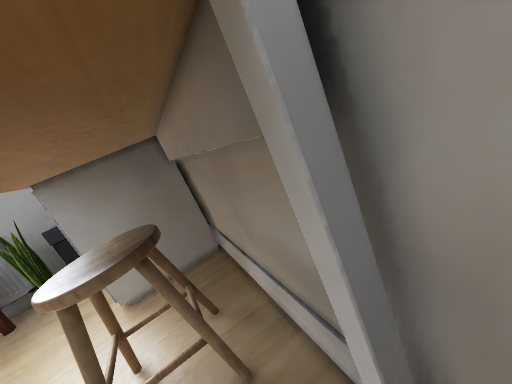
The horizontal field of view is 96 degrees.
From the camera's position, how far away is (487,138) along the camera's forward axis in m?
0.130

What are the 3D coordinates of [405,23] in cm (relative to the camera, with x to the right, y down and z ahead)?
(8.8, -10.0, 13.6)

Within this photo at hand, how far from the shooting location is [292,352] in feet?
2.057

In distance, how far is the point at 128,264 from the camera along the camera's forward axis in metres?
0.489

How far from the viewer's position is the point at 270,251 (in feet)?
1.998

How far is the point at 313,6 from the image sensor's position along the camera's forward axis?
0.178 m

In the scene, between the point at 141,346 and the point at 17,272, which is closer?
the point at 141,346

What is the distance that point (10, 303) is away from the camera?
1713 millimetres

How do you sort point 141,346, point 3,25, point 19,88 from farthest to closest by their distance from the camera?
point 141,346
point 19,88
point 3,25

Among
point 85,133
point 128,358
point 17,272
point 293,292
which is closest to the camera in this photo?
point 85,133

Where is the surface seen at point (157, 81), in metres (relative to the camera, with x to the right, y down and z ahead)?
(-0.170, -0.191, 0.396)

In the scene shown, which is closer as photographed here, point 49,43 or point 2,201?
point 49,43

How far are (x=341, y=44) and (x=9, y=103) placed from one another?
0.351 meters

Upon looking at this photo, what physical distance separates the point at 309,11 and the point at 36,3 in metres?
0.190

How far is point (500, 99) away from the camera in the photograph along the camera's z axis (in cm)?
11.8

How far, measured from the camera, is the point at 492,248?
155 mm

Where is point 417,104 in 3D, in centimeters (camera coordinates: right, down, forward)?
(10.6, -5.8, 15.1)

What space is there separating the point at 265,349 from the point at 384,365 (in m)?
0.539

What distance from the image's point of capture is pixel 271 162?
361mm

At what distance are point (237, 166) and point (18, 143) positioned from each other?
15.19 inches

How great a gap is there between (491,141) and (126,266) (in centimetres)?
57.1

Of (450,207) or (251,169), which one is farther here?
(251,169)

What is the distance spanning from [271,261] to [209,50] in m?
0.539
